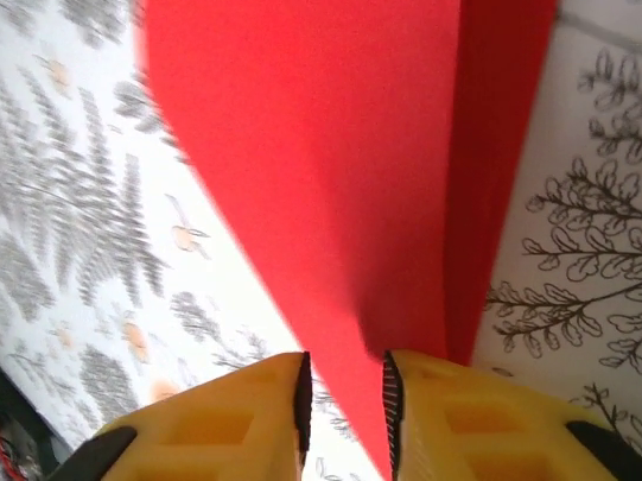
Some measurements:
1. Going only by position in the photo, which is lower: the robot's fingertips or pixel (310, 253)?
the robot's fingertips
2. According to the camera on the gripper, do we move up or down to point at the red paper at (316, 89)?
up
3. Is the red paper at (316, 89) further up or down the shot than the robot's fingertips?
up
